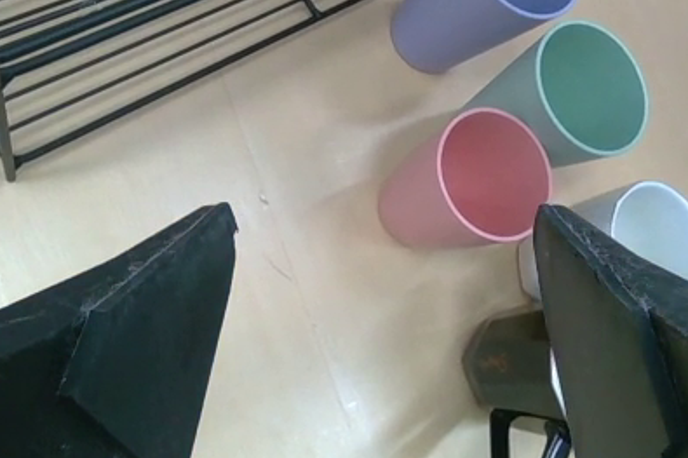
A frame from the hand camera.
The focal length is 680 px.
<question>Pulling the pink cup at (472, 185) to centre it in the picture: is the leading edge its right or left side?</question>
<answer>Left.</answer>
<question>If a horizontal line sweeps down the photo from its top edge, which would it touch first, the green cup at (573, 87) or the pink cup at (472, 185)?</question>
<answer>The green cup.</answer>
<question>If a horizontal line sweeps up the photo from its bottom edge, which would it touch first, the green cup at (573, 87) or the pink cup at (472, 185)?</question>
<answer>The pink cup.</answer>
